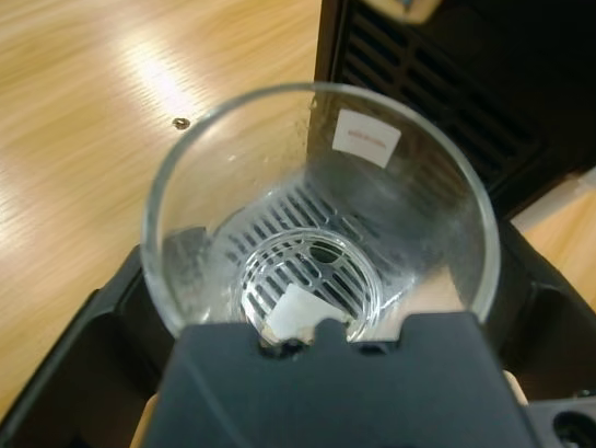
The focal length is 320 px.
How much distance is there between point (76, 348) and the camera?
0.219ft

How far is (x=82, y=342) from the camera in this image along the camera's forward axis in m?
0.068

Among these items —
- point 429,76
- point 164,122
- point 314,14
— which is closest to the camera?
point 429,76

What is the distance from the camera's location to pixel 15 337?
14.9 centimetres

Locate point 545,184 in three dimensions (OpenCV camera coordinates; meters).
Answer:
(0.063, -0.010, 0.080)

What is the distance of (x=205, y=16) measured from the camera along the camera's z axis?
26.4cm

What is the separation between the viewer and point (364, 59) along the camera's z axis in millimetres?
100

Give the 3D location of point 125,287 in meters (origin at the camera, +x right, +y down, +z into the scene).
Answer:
(-0.041, 0.015, 0.080)

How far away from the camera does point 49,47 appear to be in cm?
23.7

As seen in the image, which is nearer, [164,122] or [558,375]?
[558,375]

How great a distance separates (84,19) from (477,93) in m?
0.286

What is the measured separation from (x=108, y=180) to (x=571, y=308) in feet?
0.691

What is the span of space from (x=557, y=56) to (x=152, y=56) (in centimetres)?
24.6

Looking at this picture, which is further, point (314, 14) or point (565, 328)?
point (314, 14)

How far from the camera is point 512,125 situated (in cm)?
7.7

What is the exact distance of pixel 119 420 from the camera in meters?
0.076

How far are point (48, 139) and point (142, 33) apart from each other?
0.105 m

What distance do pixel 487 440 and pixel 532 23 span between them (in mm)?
73

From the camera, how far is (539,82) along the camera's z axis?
0.067 metres

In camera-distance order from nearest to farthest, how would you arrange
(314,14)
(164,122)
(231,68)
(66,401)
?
(66,401) → (164,122) → (231,68) → (314,14)

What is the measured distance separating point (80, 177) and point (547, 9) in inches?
8.32

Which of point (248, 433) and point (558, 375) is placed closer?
point (248, 433)

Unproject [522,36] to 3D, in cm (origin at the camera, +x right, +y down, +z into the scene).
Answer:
(4.5, -3.7, 6.4)
